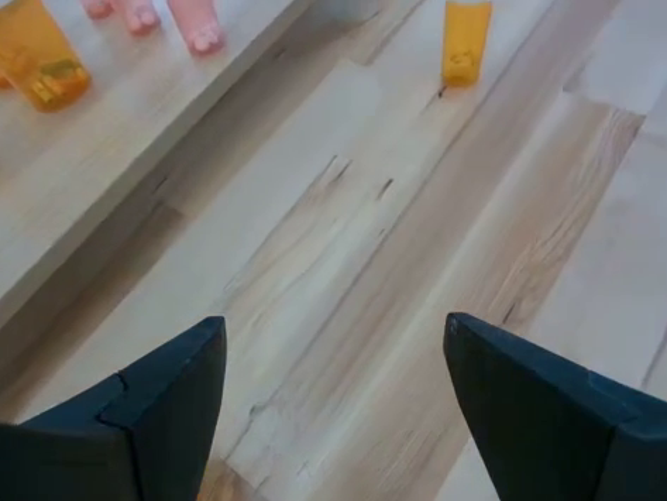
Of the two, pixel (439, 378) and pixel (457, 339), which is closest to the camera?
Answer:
It's pixel (457, 339).
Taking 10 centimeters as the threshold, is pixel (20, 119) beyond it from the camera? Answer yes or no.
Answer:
Yes.
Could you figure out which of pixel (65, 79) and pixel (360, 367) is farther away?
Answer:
Pixel (65, 79) is farther.
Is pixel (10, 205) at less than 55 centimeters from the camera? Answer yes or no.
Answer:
Yes.
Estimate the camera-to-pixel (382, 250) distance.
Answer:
Maybe 23.6 centimeters.
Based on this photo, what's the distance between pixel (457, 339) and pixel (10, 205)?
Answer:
The distance is about 23.2 centimeters.
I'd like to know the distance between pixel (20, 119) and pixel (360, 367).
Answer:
Close to 24.2 centimeters.
